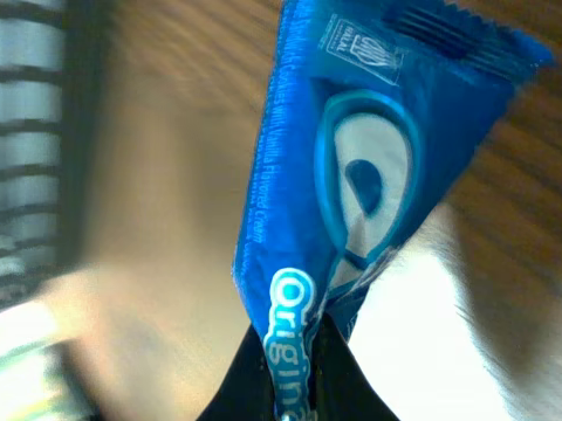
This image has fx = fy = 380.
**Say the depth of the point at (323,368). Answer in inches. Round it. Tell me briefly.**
Looking through the camera, the point at (323,368) is about 3 inches away.

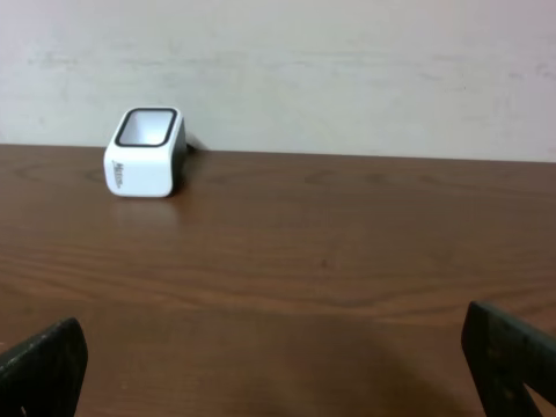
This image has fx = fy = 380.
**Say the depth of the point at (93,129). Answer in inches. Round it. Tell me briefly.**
Looking through the camera, the point at (93,129) is about 24 inches away.

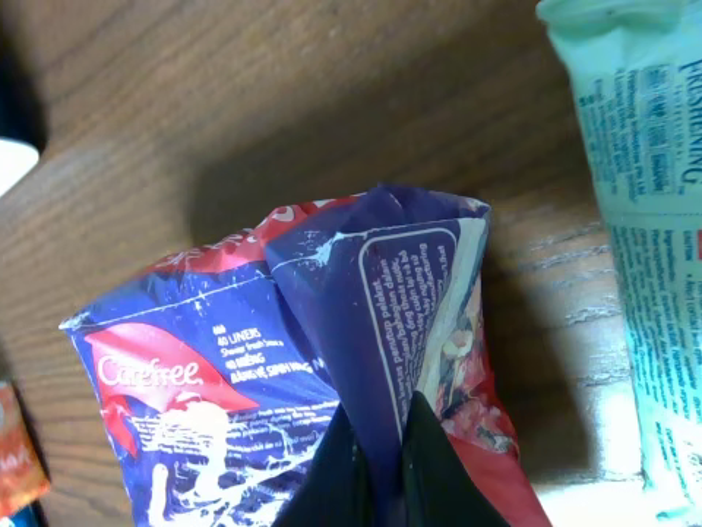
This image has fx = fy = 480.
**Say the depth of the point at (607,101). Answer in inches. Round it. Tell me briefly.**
Looking through the camera, the point at (607,101) is about 3 inches away.

